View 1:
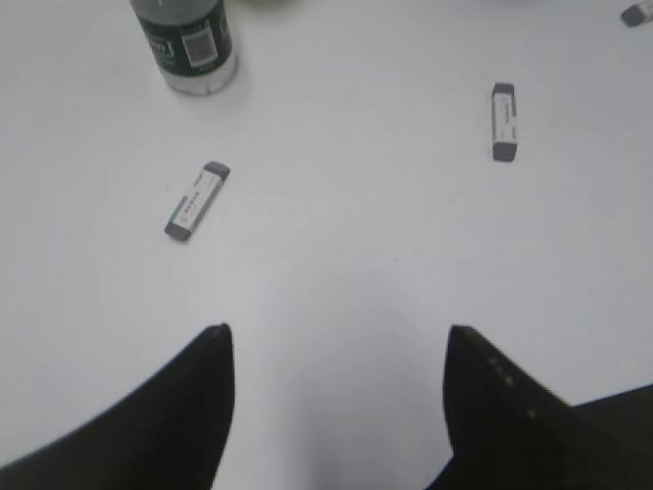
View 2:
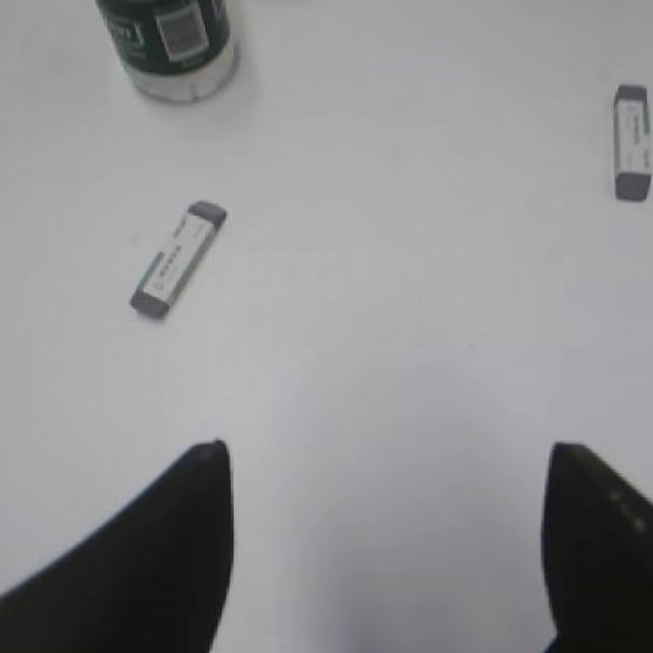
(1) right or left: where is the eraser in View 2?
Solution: left
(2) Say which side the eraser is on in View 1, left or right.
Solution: left
